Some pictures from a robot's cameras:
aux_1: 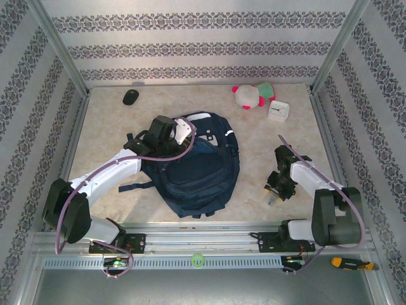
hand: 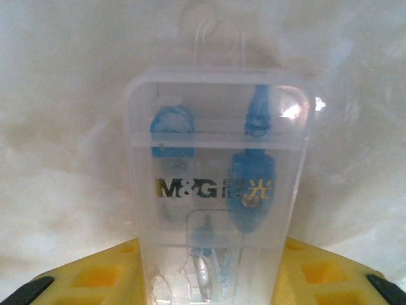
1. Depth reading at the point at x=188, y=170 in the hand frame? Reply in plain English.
Approximately 65 mm.
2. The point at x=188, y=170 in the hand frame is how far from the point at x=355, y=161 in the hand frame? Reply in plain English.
51 mm
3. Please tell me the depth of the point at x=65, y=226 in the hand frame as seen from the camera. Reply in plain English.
Somewhere near 91 mm.
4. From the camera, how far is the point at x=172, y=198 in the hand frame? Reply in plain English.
About 68 mm.
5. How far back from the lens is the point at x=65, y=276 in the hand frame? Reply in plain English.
Maybe 64 mm.
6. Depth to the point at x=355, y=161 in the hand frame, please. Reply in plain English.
It's roughly 75 mm from the lens.
